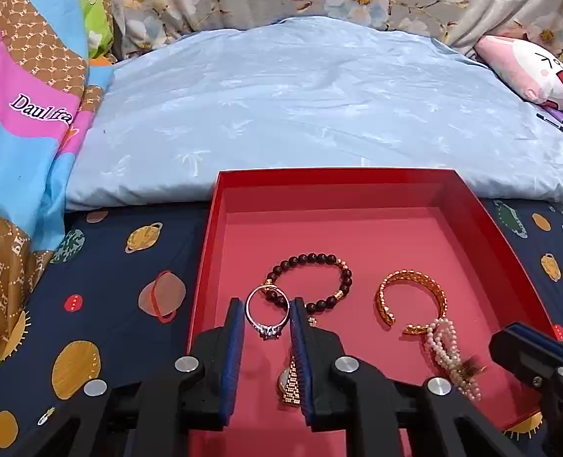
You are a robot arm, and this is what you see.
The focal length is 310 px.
Q1. Tell me how much more distant the red tray at x=458, y=186 is than pixel x=226, y=400. Use centimetres. Roughly is fine.
A1. 20 centimetres

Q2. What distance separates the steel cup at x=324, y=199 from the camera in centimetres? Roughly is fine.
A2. steel cup not visible

Q3. How far does the light blue quilt at x=315, y=104 lie from the point of view of this shot in centimetres? Roughly is fine.
A3. 41 centimetres

